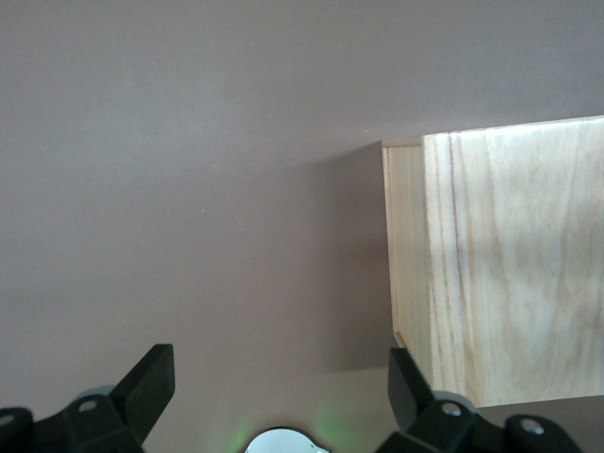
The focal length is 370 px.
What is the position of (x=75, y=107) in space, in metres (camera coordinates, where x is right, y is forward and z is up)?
(-0.372, 0.586, 0.200)

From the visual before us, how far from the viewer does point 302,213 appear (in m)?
0.623

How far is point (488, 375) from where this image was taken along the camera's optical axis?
455 mm

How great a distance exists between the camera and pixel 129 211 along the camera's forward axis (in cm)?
62.0

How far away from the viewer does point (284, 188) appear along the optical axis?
2.017 ft

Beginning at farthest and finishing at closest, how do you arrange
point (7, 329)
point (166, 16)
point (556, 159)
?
1. point (7, 329)
2. point (166, 16)
3. point (556, 159)

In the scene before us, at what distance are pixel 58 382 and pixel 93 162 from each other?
1.380ft

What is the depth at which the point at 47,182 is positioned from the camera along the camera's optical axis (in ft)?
1.997

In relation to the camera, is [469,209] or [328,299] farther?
[328,299]

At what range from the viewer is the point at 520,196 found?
1.339ft

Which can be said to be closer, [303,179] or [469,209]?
[469,209]

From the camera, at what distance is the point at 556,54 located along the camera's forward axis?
577 millimetres

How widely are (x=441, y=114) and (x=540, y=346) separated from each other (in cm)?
37.0

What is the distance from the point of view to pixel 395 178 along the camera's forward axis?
21.61 inches

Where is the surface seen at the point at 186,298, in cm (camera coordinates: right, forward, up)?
(-21.1, 65.1, -12.1)

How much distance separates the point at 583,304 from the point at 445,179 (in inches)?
9.13

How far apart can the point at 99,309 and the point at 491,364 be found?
0.634 m
